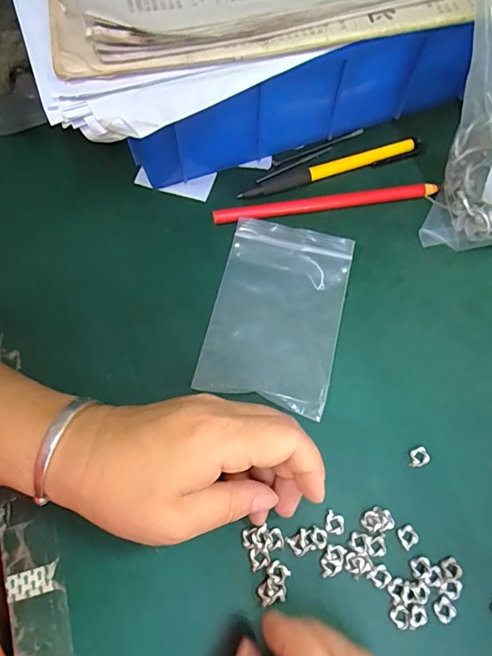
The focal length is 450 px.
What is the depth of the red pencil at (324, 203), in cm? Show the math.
Opposite edges: (212, 218), (438, 189)
Actual span across the line of sight ≈ 15.7 cm
Span in the image = √((438 − 212)² + (218 − 189)²) = 228 px
Depth = focal length × actual span ÷ span in the image = 450 × 15.7 ÷ 228 = 31.0 cm
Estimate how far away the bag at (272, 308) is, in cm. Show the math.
Opposite edges: (310, 230), (265, 399)
Actual span across the line of sight ≈ 11.1 cm
Span in the image = √((310 − 265)² + (399 − 230)²) = 175 px
Depth = focal length × actual span ÷ span in the image = 450 × 11.1 ÷ 175 = 28.5 cm
